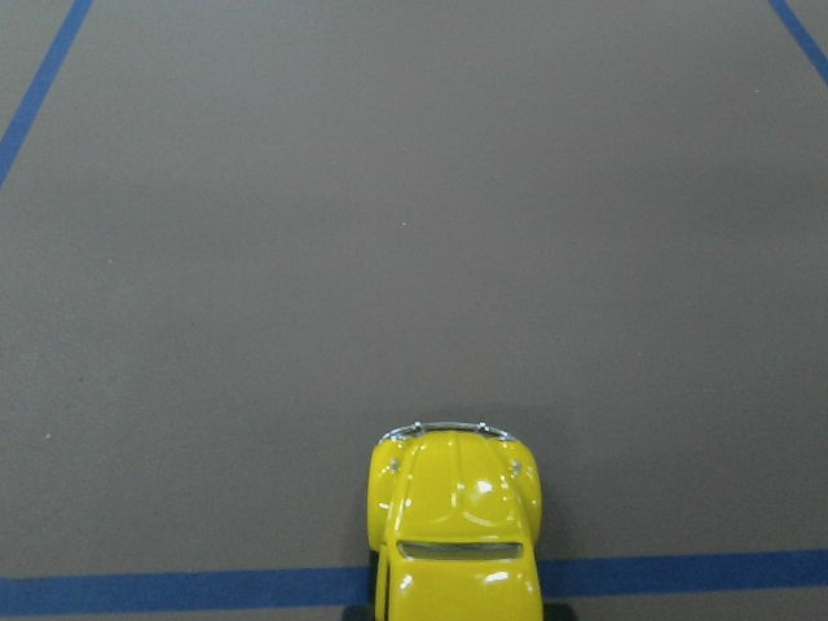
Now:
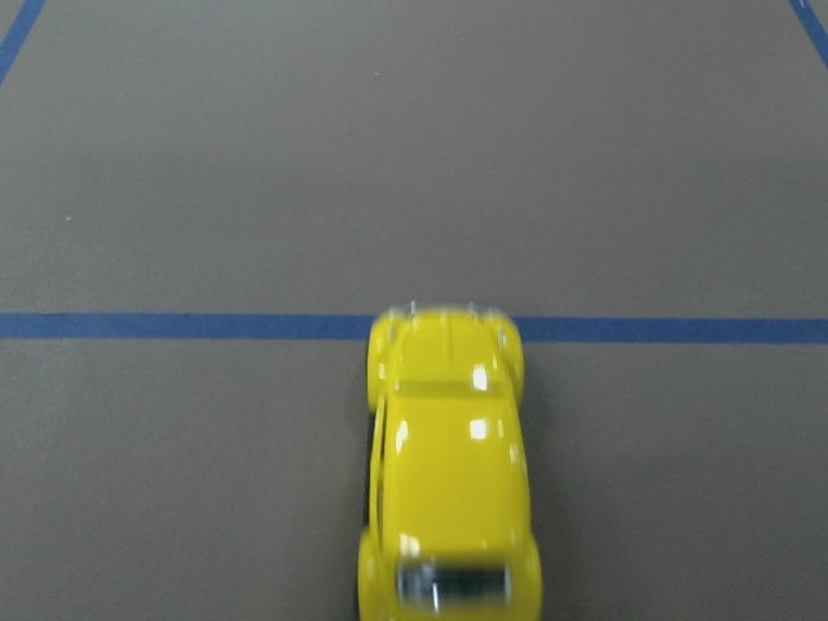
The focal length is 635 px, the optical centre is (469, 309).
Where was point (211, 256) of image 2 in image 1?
[222, 484]
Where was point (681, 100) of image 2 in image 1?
[753, 251]
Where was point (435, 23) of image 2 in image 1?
[466, 161]
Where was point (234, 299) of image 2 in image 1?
[252, 545]
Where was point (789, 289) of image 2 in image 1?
out of view
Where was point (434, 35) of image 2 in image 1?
[465, 175]
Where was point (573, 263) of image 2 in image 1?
[657, 478]
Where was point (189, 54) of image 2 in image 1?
[188, 208]
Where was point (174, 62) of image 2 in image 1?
[171, 219]
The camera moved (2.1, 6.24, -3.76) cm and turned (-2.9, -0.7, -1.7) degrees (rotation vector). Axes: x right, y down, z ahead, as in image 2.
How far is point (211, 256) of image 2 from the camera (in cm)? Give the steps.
Same point in image 1: (222, 484)
Lens distortion: small
With the camera's turn undone = (222, 484) rotated by (2.9, 0.7, 1.7) degrees = (229, 442)
Parallax in y = 442 - 256 = 186 px
Pixels from centre = 442 - 309 = 133 px
Depth = (focal length × move down - pixels from centre × move ahead) / parallax = (635 × 6.24 - 133 × (-3.76)) / 186 = (3962.4 - (-500.08)) / 186 = 4462.48 / 186 = 24.0 cm
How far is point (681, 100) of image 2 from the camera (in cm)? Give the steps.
Same point in image 1: (753, 251)
Lens distortion: small
With the camera's turn undone = (753, 251) rotated by (2.9, 0.7, 1.7) degrees = (766, 227)
Parallax in y = 227 - 100 = 127 px
Pixels from centre = 227 - 309 = -82 px
Depth = (focal length × move down - pixels from centre × move ahead) / parallax = (635 × 6.24 - (-82) × (-3.76)) / 127 = (3962.4 - 308.32) / 127 = 3654.08 / 127 = 28.8 cm
